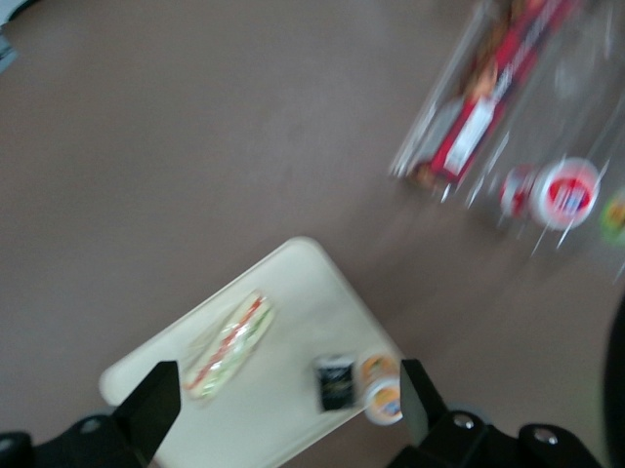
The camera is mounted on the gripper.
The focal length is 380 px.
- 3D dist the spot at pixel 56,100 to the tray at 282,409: 53.7 centimetres
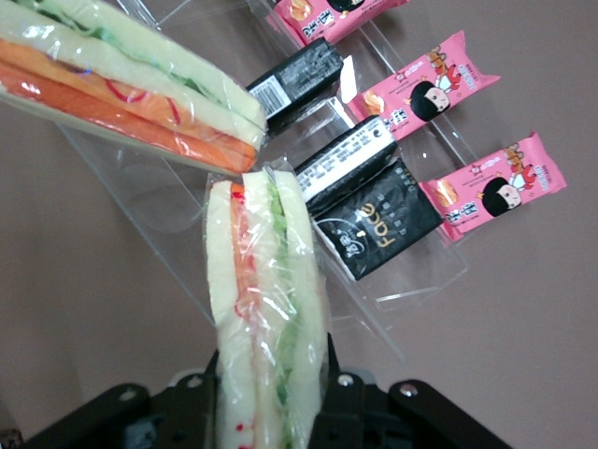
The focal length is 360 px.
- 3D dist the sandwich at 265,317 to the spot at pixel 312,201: 9.7 centimetres
